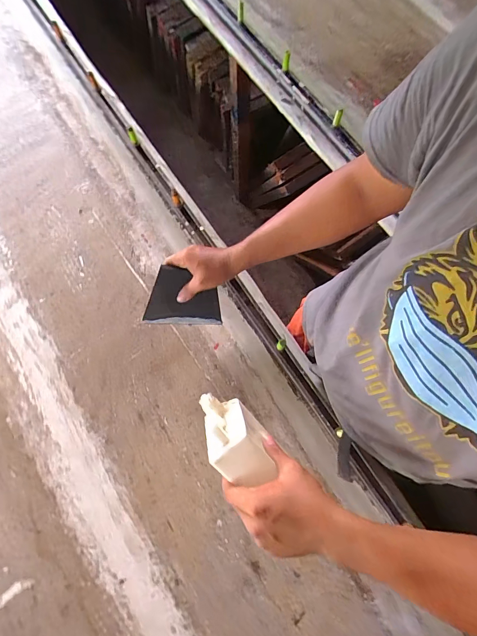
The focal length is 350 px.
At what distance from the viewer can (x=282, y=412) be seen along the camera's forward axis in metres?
0.667

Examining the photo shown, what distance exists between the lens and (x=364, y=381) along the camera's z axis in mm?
423

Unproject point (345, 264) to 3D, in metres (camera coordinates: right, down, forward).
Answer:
(0.390, -0.194, 1.266)

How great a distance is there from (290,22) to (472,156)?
0.829 metres

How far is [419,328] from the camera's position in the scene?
1.044ft

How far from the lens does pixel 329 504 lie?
14.89 inches

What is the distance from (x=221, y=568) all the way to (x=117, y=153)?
870 millimetres

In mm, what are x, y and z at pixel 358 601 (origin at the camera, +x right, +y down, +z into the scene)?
(201, 473, 579)

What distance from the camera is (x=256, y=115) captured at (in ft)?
4.065

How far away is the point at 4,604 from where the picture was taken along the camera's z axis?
1.946ft

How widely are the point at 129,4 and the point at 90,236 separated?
1148 mm

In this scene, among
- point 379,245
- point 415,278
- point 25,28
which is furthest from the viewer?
point 25,28

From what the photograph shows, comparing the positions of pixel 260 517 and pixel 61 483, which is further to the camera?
pixel 61 483

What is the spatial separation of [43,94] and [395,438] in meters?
1.036

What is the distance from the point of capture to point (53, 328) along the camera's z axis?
2.327ft

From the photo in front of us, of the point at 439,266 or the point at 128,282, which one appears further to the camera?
the point at 128,282

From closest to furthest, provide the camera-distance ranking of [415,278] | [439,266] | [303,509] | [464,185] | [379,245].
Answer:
1. [464,185]
2. [439,266]
3. [415,278]
4. [303,509]
5. [379,245]

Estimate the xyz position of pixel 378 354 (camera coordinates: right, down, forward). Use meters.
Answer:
(0.157, 0.041, 0.388)

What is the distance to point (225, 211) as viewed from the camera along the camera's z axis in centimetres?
158.0

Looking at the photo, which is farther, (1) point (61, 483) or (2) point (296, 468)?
(1) point (61, 483)

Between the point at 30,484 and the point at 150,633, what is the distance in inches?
12.96

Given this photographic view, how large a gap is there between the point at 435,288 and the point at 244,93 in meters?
1.102

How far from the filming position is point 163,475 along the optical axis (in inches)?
25.38
